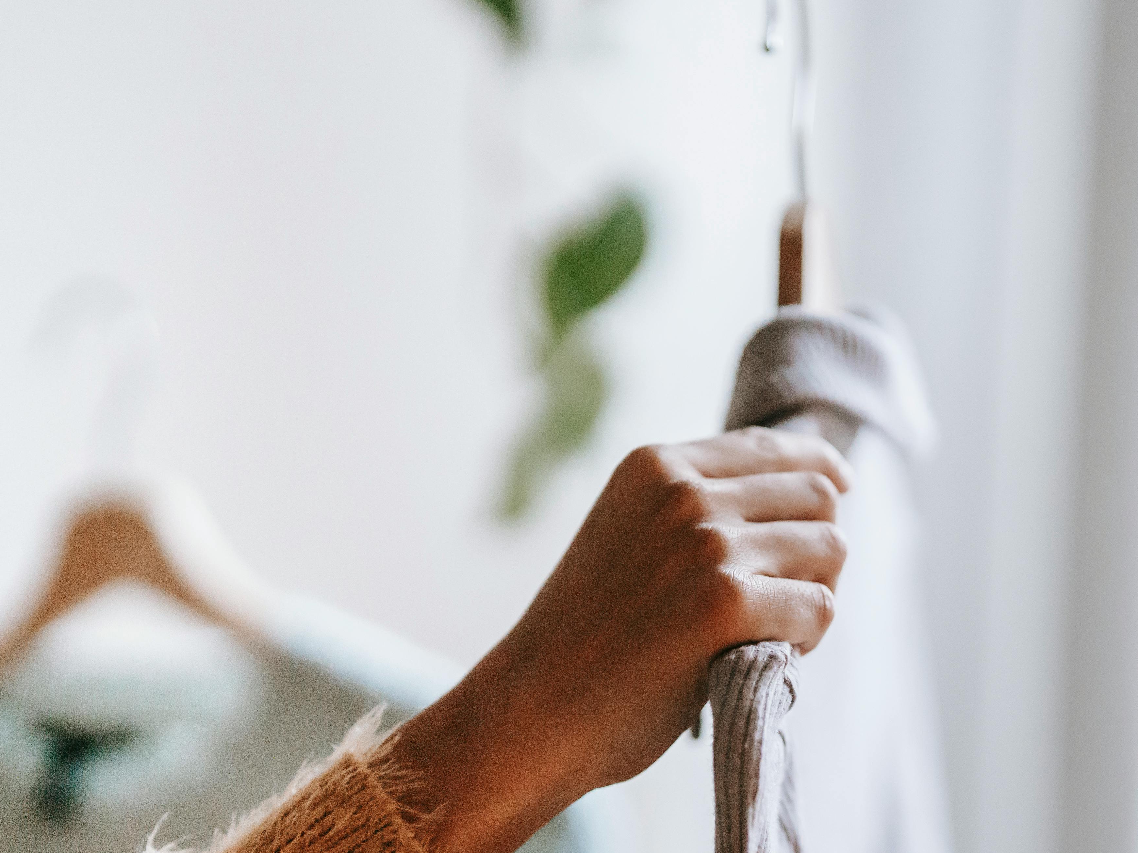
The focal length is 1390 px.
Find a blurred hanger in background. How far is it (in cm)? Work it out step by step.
Position in the image: (125, 504)
Opposite edges: (93, 277), (137, 582)
Size in the image = sqrt((137 - 93)**2 + (582 - 277)**2) = 308 px
Physical size ~ 10.8 cm
Depth = focal length * physical size / size in the image = 1390 * 10.8 / 308 = 48.7 cm
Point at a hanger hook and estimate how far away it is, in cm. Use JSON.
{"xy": [801, 71], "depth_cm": 52.6}
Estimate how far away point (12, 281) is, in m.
0.448
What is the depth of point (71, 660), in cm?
47.2
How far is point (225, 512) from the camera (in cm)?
53.1
